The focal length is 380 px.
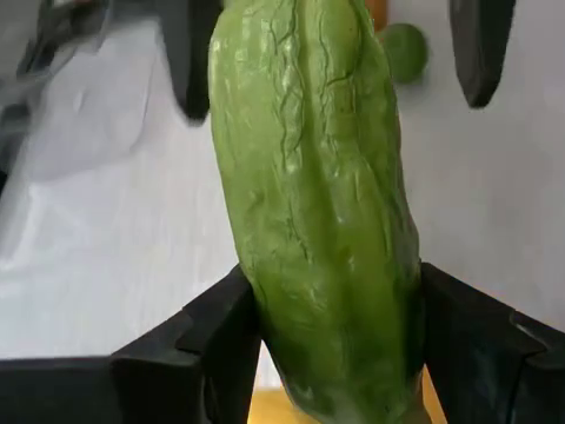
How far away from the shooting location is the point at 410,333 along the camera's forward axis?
8.8 cm

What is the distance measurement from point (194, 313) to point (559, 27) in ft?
1.313

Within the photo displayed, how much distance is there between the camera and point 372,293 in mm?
84

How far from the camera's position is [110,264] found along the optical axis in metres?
0.326

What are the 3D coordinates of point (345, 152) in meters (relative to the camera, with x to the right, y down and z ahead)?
(0.013, -0.013, 0.081)

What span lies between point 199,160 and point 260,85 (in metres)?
0.287

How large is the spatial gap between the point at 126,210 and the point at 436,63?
0.311 meters

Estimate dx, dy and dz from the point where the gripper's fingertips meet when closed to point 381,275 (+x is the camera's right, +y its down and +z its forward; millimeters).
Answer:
(6, -6, -26)

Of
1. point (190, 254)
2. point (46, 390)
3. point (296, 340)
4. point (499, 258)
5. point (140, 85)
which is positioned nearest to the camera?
point (46, 390)

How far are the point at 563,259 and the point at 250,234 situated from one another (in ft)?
0.756

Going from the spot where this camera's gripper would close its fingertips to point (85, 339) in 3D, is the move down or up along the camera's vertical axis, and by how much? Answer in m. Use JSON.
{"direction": "down", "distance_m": 0.078}

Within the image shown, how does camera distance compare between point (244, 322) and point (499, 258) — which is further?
point (499, 258)

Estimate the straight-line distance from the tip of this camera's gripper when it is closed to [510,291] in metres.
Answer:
0.175

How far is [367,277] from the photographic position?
83 millimetres

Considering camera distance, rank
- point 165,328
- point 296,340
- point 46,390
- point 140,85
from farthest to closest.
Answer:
1. point 140,85
2. point 296,340
3. point 165,328
4. point 46,390

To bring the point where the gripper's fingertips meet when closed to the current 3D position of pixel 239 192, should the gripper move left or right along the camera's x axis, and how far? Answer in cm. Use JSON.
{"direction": "left", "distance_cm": 2.6}

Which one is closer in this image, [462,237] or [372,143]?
[372,143]

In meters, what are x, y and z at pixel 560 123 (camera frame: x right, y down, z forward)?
(0.210, -0.067, 0.274)

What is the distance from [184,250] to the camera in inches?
12.29

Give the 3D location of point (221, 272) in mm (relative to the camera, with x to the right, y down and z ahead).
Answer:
(-46, 46, 292)

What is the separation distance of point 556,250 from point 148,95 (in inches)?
16.04

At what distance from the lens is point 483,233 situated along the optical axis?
0.250 meters

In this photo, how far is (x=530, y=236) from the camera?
0.787 feet

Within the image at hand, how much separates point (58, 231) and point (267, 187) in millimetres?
347

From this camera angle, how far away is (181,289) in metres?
0.295

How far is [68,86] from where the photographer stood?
482mm

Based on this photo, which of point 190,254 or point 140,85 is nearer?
point 190,254
